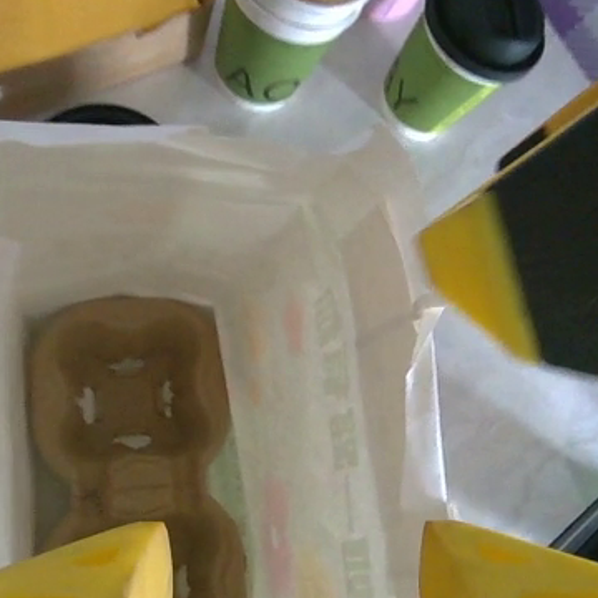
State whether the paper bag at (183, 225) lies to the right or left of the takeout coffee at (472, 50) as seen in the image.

left

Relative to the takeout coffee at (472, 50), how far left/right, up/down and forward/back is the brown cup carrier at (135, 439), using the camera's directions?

left 8.3 inches, then down 9.7 inches, then back 1.0 inches

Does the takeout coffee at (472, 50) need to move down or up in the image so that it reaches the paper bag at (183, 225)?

down

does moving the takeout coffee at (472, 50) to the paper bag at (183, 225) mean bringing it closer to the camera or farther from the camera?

closer

